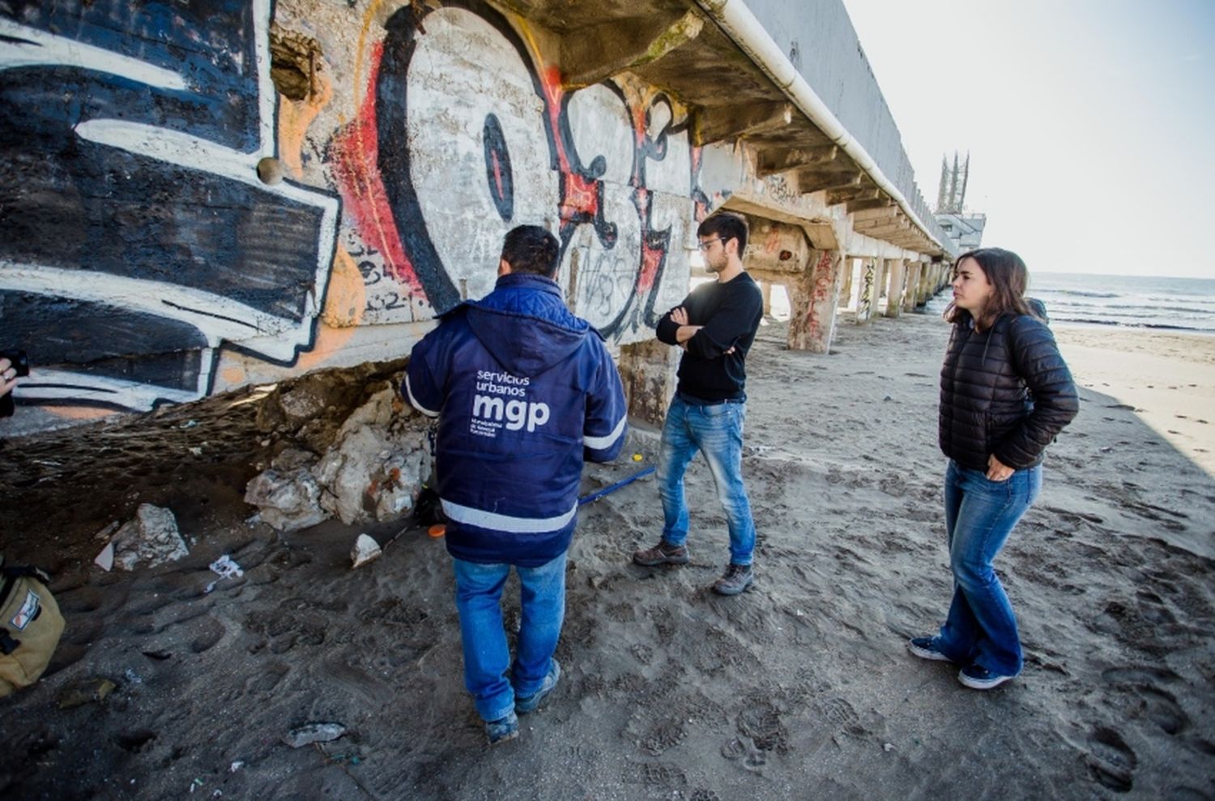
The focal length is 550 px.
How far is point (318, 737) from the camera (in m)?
2.379
